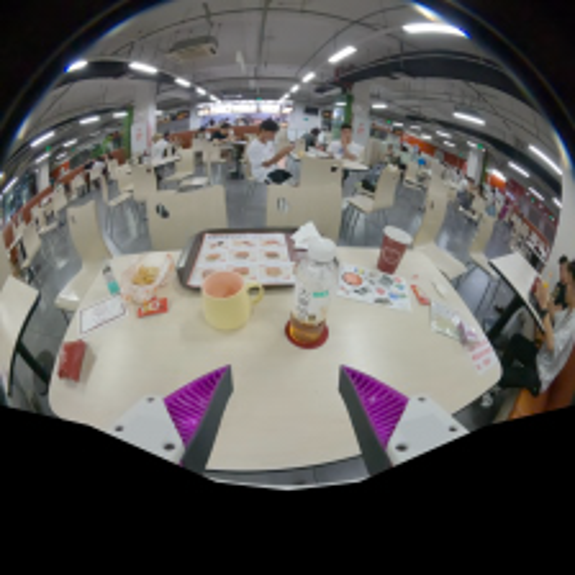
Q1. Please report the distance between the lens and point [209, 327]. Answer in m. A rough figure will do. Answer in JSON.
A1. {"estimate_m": 0.45}

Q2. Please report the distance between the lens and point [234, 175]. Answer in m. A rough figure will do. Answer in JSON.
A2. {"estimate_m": 4.11}

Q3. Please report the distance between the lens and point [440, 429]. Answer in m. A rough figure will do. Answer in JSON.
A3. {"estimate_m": 0.06}

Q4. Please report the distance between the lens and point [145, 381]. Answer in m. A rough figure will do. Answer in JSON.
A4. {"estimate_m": 0.33}

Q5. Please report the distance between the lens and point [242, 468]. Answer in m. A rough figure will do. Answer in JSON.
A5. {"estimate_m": 0.24}

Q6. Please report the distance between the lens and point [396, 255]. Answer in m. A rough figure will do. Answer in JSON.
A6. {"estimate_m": 0.59}

